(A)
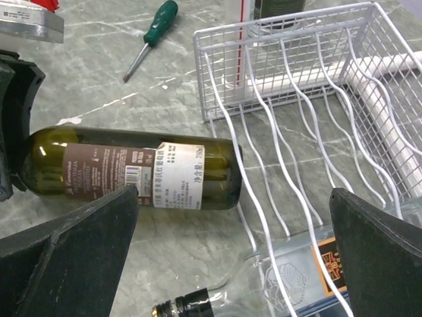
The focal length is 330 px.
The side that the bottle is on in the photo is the left.
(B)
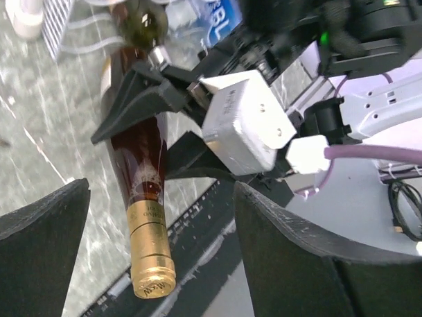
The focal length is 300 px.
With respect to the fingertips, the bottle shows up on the left side of the frame.
